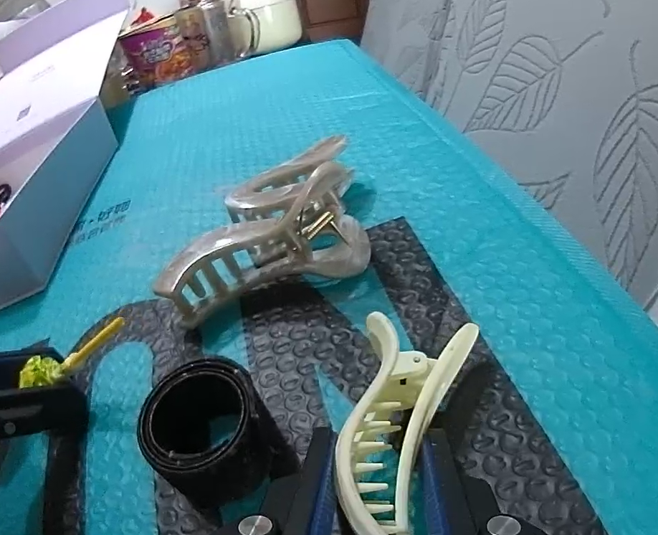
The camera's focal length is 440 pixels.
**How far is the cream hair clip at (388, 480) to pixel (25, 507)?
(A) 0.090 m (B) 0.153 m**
B

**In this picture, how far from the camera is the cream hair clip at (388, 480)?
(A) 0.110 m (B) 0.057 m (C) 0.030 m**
A

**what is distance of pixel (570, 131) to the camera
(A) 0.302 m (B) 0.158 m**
A

